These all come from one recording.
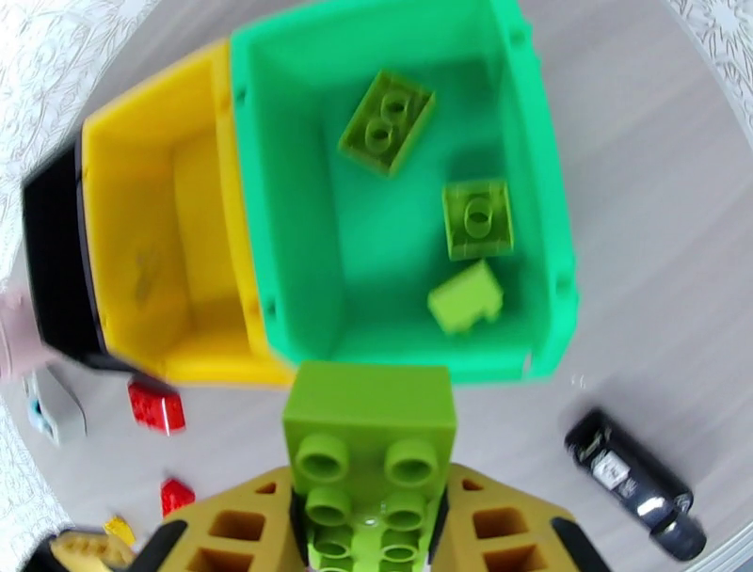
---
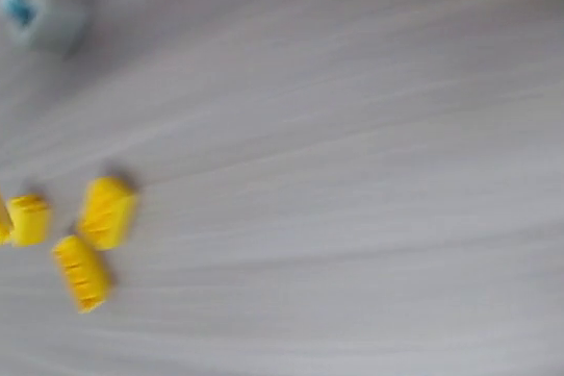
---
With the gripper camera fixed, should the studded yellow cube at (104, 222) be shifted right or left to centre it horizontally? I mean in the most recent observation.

right

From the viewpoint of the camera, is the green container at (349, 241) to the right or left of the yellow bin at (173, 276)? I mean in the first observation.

right

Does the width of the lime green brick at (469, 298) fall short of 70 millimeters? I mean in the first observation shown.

Yes

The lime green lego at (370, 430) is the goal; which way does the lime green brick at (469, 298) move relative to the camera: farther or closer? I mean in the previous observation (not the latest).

closer

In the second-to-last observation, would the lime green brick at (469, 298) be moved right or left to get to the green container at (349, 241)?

left

